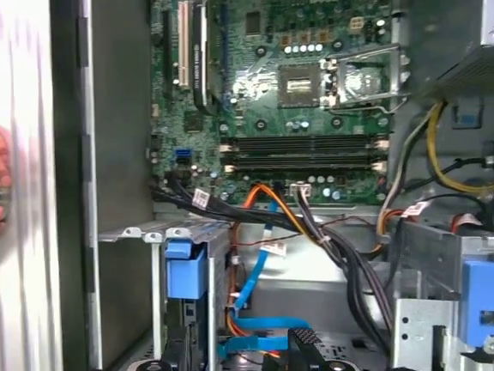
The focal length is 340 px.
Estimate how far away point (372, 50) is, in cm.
32.2
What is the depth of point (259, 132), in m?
0.355
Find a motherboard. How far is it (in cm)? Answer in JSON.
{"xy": [274, 89], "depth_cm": 34.9}
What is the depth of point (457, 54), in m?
0.213
